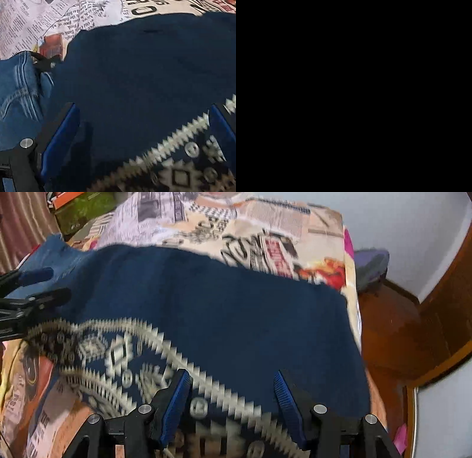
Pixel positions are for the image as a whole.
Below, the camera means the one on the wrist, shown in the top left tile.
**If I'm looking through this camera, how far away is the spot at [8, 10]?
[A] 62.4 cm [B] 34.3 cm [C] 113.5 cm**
[B]

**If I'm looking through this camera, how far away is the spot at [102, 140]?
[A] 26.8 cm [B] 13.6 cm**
[B]

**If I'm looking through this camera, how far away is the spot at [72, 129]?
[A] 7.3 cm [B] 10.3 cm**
[B]

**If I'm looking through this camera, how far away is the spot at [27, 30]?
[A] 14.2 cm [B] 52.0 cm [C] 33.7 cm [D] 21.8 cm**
[C]

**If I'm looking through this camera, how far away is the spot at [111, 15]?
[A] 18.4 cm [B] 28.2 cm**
[B]

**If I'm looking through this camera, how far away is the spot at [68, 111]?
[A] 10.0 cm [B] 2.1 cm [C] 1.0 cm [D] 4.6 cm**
[A]

